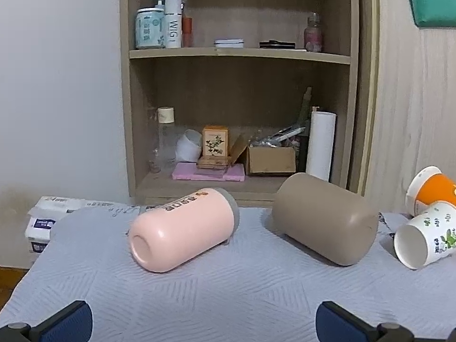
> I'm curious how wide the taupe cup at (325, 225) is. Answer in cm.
Something like 7.3 cm.
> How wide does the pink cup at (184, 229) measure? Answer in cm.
Around 6.0 cm across.
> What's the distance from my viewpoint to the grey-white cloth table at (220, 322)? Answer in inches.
11.0 in or so.
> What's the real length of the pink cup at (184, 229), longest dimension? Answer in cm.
Best guess, 12.1 cm.
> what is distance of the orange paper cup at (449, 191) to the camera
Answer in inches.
15.2 in, roughly.
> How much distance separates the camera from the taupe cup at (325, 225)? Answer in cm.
Approximately 33.7 cm.
